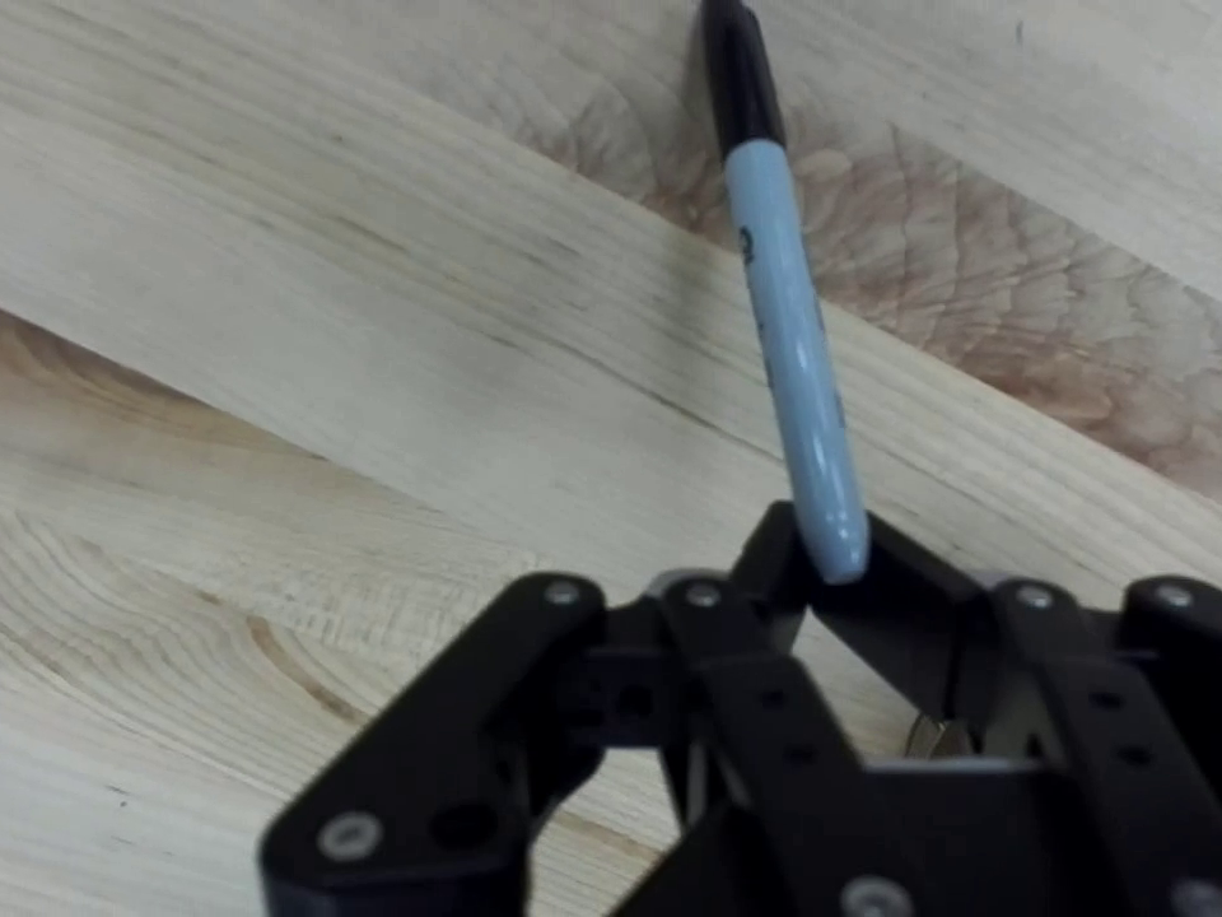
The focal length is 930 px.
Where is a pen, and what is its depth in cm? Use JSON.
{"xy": [789, 307], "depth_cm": 15.7}
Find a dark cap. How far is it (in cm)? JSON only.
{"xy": [744, 83], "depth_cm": 18.2}
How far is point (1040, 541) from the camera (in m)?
0.23
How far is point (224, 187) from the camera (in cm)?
20.8
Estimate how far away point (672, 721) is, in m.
0.12
